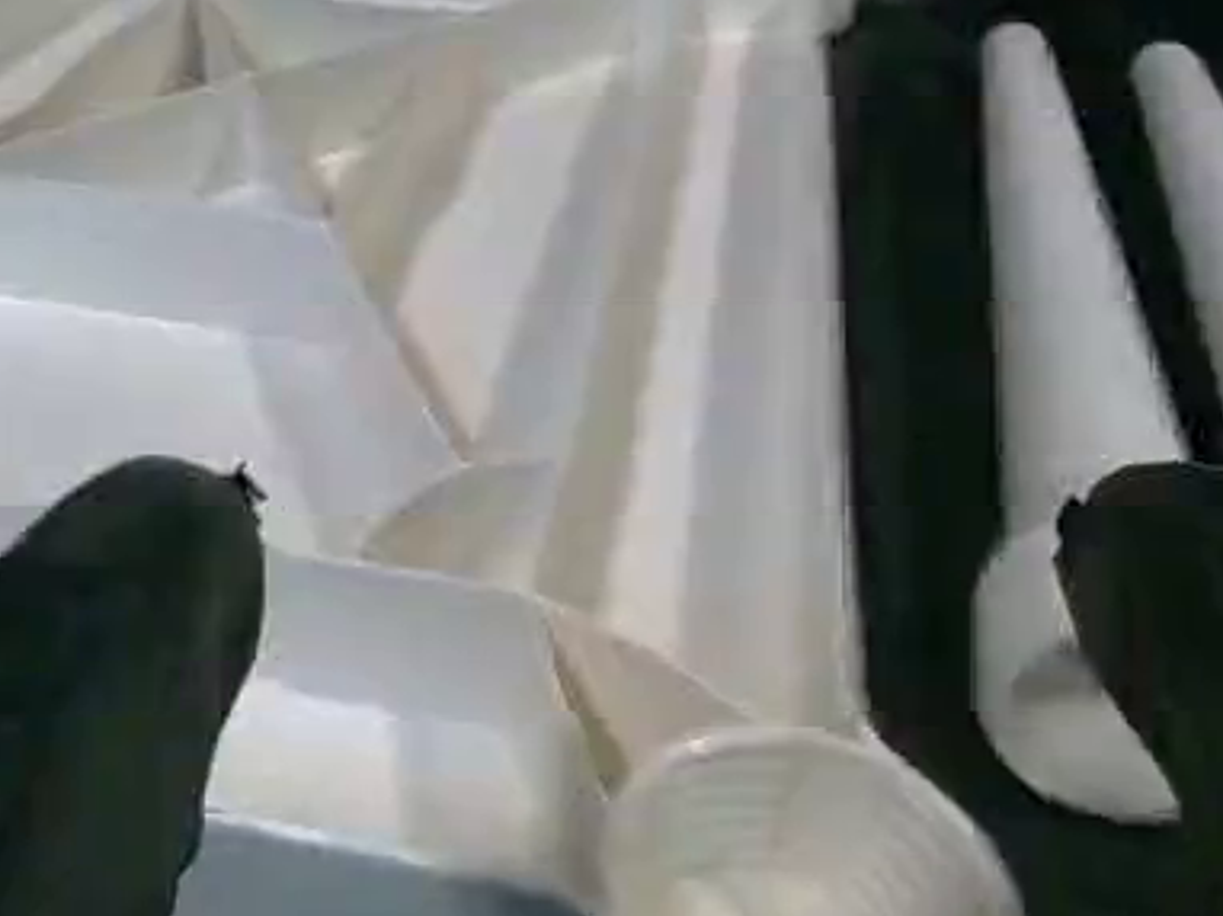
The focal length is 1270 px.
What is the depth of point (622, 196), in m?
0.40
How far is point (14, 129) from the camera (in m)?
0.41
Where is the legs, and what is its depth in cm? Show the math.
Position in the image: (1070, 369)
Endpoints: (999, 421), (1175, 423)
Size in the image = √((1175 - 999)² + (423 - 421)²) = 176 px
True size ≈ 3.9 cm
Distance from the camera = focal length · true size / size in the image = 1270 · 3.9 / 176 = 28.1 cm
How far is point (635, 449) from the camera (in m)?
0.30
